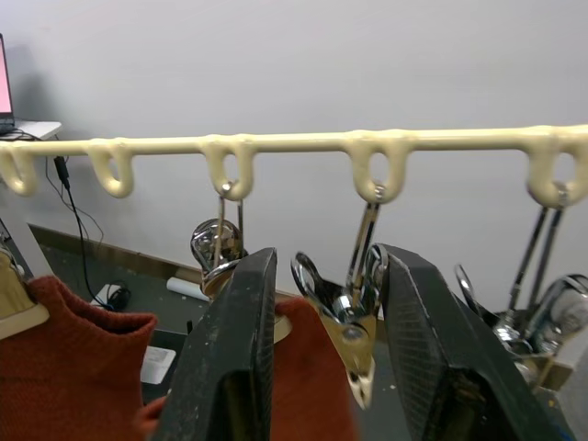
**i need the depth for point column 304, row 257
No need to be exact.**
Around 12 cm.

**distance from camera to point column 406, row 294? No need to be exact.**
Around 8 cm.

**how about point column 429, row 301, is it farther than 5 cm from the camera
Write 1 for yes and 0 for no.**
1

